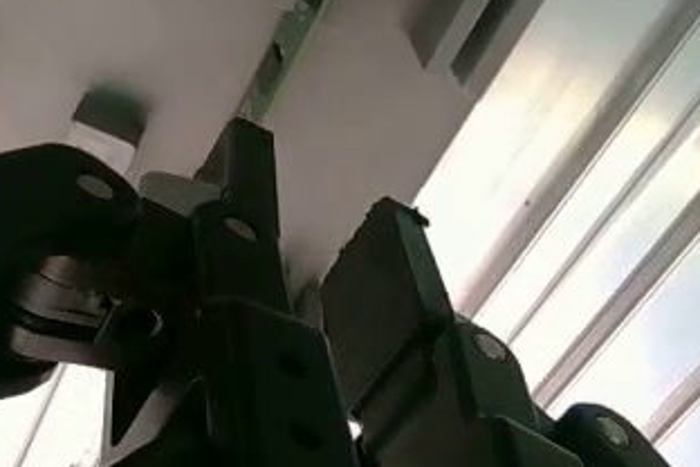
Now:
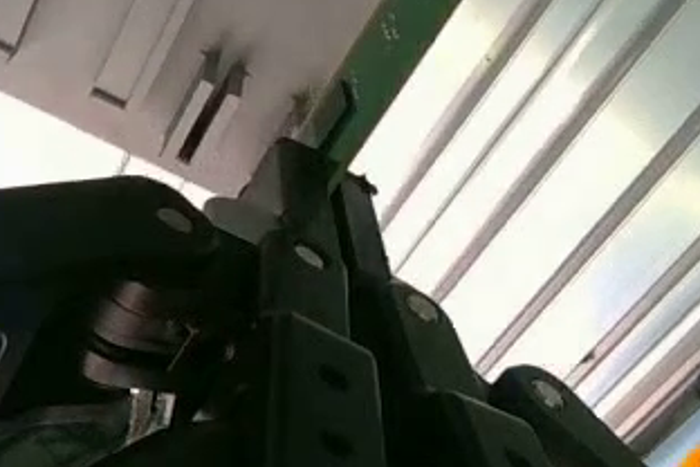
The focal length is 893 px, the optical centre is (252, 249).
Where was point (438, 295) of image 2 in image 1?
out of view
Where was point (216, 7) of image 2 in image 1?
[163, 168]
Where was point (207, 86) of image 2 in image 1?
hidden
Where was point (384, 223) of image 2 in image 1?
hidden
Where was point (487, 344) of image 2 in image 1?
out of view
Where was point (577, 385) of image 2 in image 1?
out of view
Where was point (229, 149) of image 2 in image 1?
hidden
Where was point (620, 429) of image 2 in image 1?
out of view
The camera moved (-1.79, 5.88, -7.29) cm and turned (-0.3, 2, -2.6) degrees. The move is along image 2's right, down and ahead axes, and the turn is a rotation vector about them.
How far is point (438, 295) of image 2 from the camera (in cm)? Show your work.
Same point in image 1: out of view, so can't triangulate
Depth by eye ≈ 37.7 cm
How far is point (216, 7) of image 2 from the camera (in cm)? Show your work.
Same point in image 1: (163, 168)
Lens distortion: small
Corrected for the turn = (163, 168) rotated by (0.3, -2, 2.6) degrees = (135, 158)
Parallax in y = 158 - 7 = 151 px
Pixels from centre = 158 - 249 = -91 px
Depth = (focal length · move down - pixels from centre · move ahead) / parallax = (893 · 5.88 - (-91) · (-7.29)) / 151 = (5250.84 - 663.39) / 151 = 4587.45 / 151 = 30.4 cm
